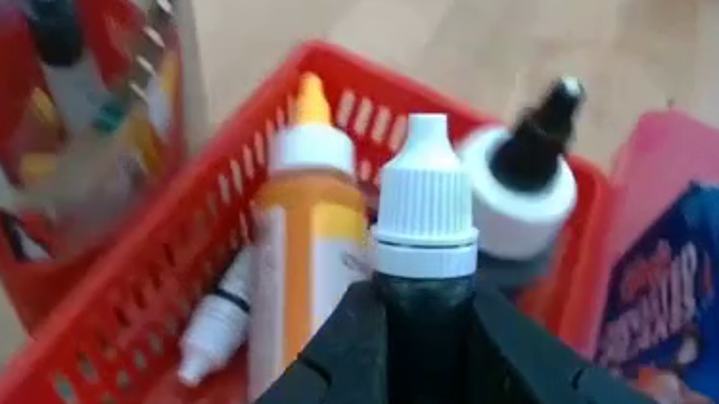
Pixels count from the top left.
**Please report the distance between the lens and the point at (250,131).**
19.1 centimetres

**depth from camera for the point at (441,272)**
9.6 centimetres

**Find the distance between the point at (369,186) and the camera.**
22.8 centimetres

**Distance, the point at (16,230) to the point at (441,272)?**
9.0 centimetres

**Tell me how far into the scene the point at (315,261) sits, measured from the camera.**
17.4 centimetres

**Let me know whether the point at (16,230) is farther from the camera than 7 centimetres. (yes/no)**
Yes

